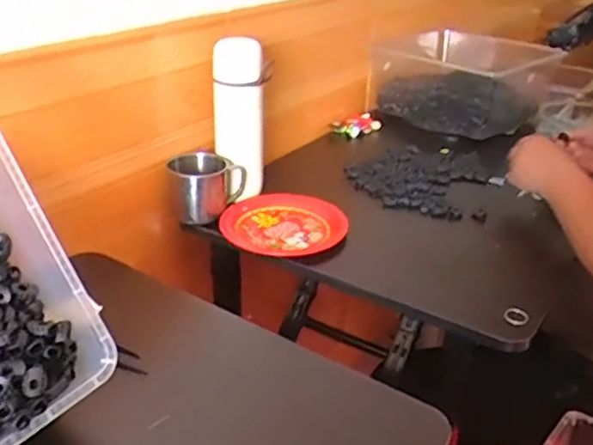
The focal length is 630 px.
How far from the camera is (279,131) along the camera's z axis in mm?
1283

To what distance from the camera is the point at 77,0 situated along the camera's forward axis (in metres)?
1.70

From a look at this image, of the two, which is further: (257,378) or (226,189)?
(226,189)

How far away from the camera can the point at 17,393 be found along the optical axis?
47.4 centimetres

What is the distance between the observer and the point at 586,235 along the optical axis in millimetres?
786

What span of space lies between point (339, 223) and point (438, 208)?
0.17 m

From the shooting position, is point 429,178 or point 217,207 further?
point 429,178

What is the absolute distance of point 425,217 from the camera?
3.050ft

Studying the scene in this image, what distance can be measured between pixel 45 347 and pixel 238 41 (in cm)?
48.8

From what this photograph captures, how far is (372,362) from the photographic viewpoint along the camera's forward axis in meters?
0.89

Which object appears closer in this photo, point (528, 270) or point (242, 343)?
point (242, 343)

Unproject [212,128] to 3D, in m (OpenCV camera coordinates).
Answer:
(-0.123, -0.139, 0.935)

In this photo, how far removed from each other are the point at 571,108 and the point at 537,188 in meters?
0.57

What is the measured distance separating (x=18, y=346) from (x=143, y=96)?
1.725 feet

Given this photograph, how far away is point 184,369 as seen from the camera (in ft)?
2.02

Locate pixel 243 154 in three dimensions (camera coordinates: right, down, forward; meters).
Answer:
(-0.075, -0.097, 0.904)

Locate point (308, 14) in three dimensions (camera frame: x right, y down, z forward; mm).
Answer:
(21, -357, 1086)

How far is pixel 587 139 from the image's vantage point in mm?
1007

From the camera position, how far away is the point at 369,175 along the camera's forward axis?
1011 millimetres

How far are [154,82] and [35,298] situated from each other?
0.47 meters

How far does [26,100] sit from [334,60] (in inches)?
21.31

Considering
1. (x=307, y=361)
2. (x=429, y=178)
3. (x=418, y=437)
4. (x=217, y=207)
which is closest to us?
(x=418, y=437)

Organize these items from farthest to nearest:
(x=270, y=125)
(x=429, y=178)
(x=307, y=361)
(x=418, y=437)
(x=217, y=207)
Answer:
(x=270, y=125) > (x=429, y=178) > (x=217, y=207) > (x=307, y=361) > (x=418, y=437)
